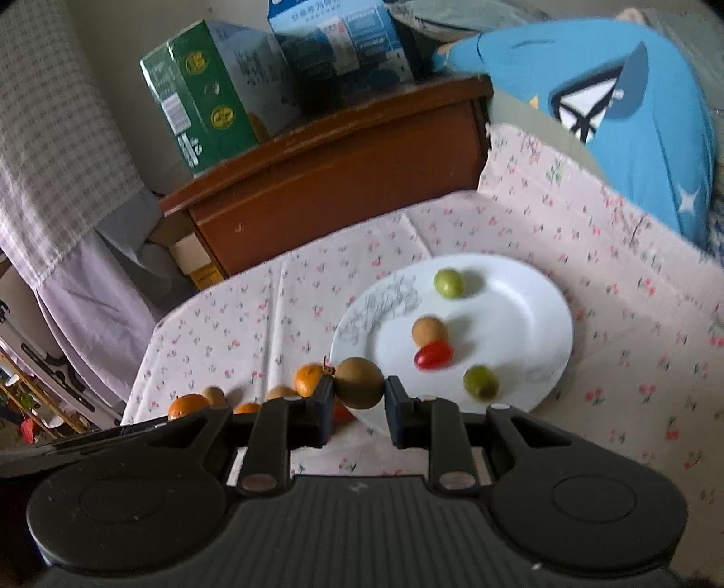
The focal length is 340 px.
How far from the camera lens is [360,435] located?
0.241 m

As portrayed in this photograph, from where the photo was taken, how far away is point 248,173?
1.332ft

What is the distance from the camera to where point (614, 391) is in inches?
7.14

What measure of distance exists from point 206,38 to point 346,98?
1.104 ft

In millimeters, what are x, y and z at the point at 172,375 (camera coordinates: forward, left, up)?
(383, 241, -93)

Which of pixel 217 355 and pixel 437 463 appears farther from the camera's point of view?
pixel 217 355

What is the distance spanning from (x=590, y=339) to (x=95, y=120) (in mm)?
907

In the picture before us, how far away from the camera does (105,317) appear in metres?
0.565

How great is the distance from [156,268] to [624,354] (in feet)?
2.450

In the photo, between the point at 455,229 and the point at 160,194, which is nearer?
the point at 455,229

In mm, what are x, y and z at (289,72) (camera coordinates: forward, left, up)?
(553, 138, 467)

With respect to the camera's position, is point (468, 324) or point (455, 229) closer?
point (468, 324)

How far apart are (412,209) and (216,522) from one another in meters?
0.464

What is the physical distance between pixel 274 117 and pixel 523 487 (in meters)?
0.546

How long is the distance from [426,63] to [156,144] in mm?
691

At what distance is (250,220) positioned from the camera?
18.33 inches

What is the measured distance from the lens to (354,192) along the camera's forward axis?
0.457 metres

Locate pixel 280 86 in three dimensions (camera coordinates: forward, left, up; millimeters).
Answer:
(505, 140, 394)

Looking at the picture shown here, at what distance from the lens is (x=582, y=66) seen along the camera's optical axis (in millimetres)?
175

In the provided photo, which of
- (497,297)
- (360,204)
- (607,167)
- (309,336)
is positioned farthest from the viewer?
(360,204)

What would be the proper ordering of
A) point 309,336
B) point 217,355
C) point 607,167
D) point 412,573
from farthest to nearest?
point 217,355 → point 309,336 → point 607,167 → point 412,573

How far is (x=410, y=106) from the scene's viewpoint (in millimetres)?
372

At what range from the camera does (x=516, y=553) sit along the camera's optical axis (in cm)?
3.6
